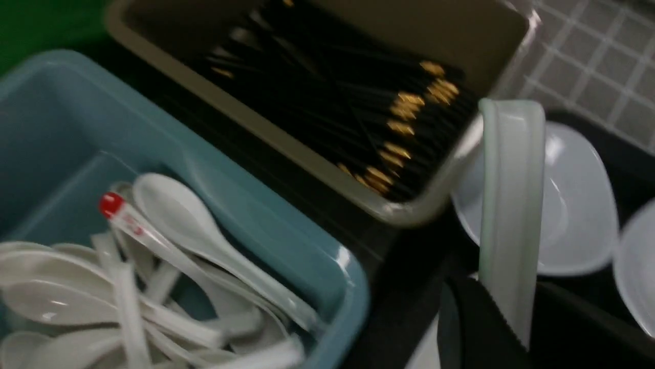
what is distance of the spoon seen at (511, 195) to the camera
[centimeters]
10.7 centimeters
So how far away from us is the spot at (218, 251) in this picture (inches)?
13.1 inches
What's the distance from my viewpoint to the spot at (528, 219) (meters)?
0.107 meters
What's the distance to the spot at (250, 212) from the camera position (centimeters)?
33.0 centimeters
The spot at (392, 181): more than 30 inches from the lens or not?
no
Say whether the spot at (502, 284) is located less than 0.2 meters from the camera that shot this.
yes
